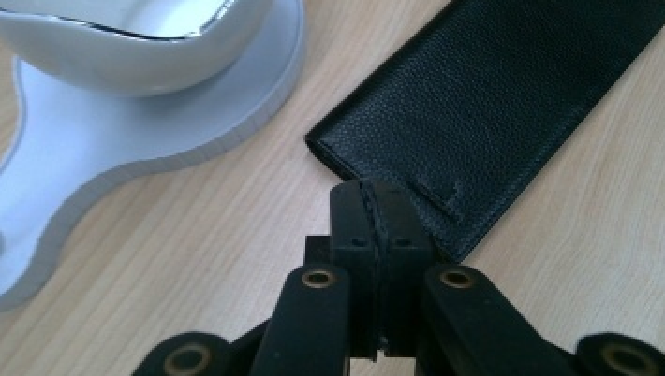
### How far back from the lens is the wallet at x=495, y=86 (inches)? Number only.
8.1

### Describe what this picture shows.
A black gripper with closed jaws is seen over a light wood surface, with a black textured leather wallet in front of it and a white dish with a dark rim on a pale, handled board at the upper left.

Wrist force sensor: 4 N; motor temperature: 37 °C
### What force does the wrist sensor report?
The wrist force sensor reports 4 N.

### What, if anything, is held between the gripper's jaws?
Nothing, the jaws are closed and empty

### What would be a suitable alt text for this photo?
A robot gripper points at a black leather wallet on a wooden table, beside a white dish on a pale paddle-shaped board.

